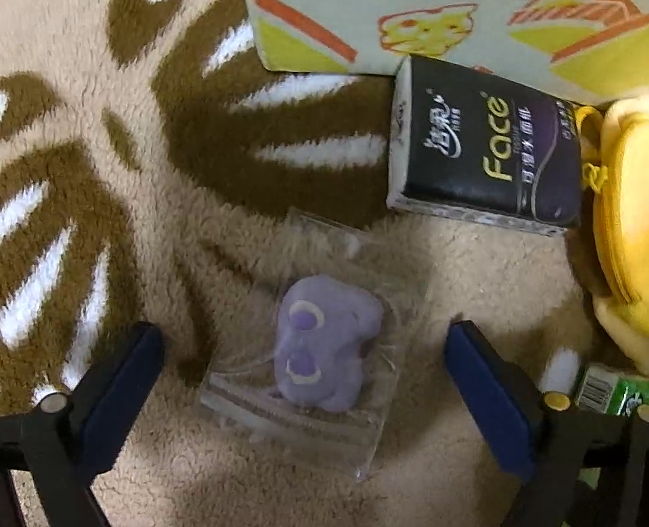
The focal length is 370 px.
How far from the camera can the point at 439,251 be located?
0.12 metres

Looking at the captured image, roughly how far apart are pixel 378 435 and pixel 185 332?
72mm

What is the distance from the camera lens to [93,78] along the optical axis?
4.22 inches

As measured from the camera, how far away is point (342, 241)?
0.12 metres

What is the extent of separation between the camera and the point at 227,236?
0.373ft

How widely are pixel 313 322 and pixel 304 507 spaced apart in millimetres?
71

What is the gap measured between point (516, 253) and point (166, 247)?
119 mm

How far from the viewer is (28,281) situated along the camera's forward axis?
106mm

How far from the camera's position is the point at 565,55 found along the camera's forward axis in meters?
0.09

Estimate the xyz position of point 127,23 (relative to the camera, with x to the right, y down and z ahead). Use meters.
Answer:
(-0.080, -0.095, 0.109)

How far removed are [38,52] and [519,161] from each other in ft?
0.64

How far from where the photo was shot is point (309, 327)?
10.3 cm

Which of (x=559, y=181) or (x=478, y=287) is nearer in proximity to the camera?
(x=559, y=181)

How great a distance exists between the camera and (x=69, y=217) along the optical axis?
10.8 cm

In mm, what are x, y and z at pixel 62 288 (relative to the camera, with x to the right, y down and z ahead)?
(-94, 12, 108)

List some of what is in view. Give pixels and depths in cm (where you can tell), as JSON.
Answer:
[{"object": "beige rug", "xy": [72, 144], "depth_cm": 10.7}, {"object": "clear bag", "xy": [321, 353]}, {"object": "black tissue pack", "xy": [482, 156], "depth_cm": 9.2}]

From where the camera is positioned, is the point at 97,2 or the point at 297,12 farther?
the point at 97,2

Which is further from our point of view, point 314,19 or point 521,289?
point 521,289
